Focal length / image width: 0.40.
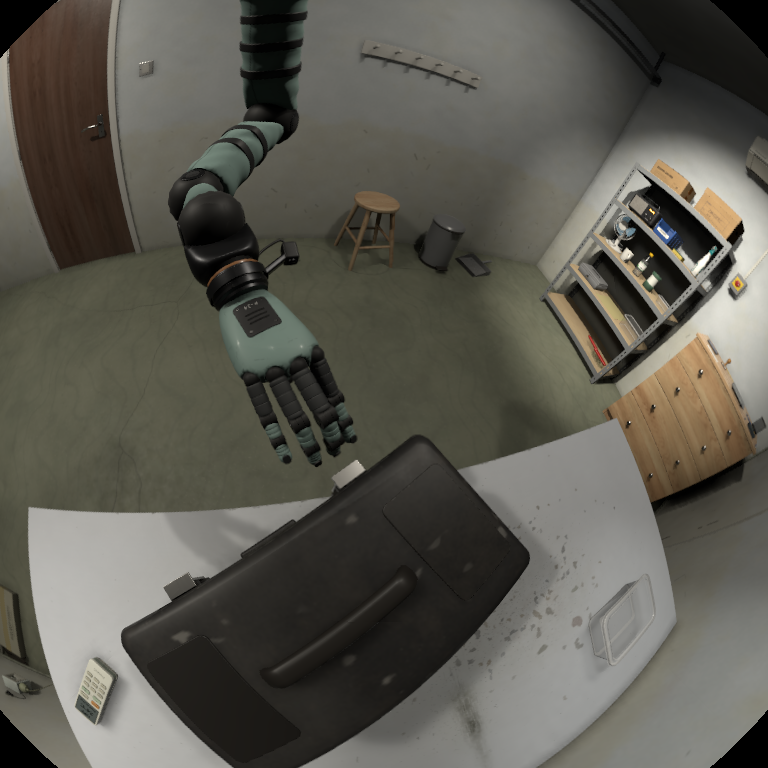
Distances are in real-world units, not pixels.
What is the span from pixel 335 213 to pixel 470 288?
44.36 inches

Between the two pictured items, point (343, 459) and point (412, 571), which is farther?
point (343, 459)

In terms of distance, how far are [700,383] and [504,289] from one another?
1.67m

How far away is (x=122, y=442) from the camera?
96.5 centimetres

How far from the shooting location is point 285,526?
0.27 meters

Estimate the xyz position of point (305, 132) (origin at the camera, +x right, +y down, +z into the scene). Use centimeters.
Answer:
(-45.9, -147.2, 130.7)

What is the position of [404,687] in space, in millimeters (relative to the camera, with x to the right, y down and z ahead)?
(18, 269, 173)

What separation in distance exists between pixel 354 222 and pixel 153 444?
6.191 feet

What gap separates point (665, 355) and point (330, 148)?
2759 millimetres

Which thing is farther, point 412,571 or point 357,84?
point 357,84

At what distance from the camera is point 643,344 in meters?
1.74

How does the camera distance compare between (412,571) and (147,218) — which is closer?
(412,571)

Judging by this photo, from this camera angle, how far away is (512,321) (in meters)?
2.06

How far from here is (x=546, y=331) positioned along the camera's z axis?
7.011ft

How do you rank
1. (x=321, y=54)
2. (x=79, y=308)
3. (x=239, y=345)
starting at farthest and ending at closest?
(x=79, y=308), (x=321, y=54), (x=239, y=345)

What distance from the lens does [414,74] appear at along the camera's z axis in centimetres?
108.7

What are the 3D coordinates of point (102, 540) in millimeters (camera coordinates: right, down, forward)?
(-430, 239, 275)

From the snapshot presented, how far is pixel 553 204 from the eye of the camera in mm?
2097

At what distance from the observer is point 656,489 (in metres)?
1.36

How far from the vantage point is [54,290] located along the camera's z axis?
1.18 meters

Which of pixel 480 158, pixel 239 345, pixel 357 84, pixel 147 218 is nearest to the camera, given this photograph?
pixel 239 345

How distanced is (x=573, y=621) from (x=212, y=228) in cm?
82.4

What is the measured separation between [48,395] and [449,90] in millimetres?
2870
